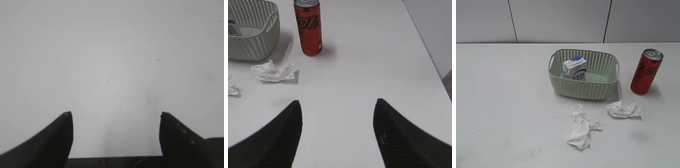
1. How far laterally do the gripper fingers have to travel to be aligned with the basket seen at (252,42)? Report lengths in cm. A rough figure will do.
left by 19 cm
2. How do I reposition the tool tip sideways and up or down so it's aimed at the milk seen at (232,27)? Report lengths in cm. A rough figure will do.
left by 27 cm / up by 1 cm
